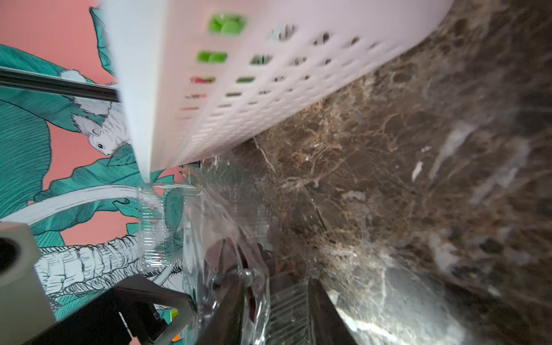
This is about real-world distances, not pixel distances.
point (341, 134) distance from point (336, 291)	10 cm
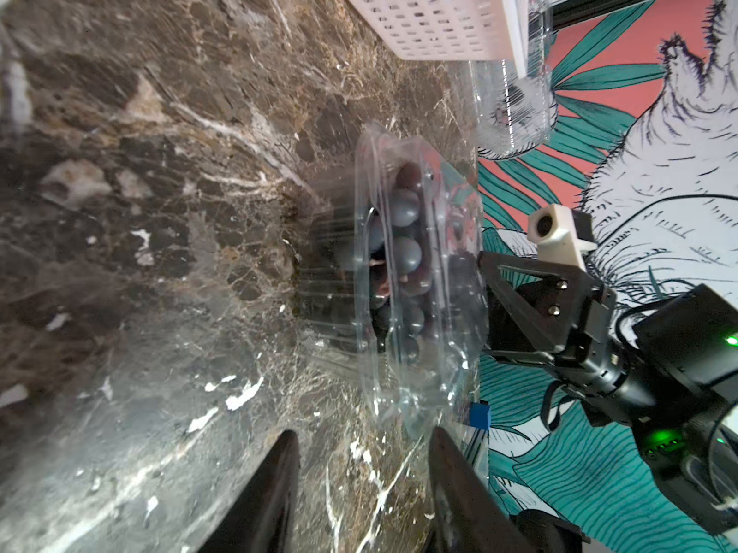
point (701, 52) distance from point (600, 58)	13 cm
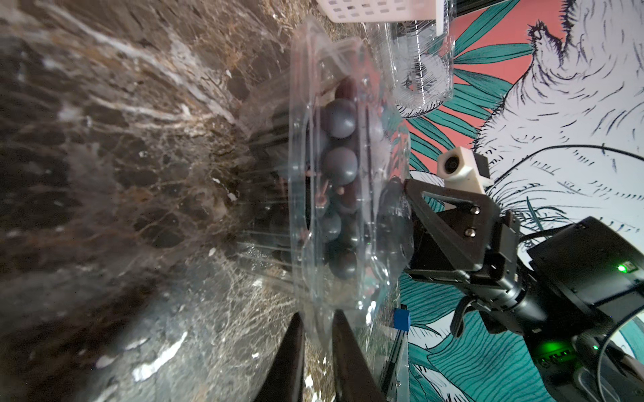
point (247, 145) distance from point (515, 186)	63 cm
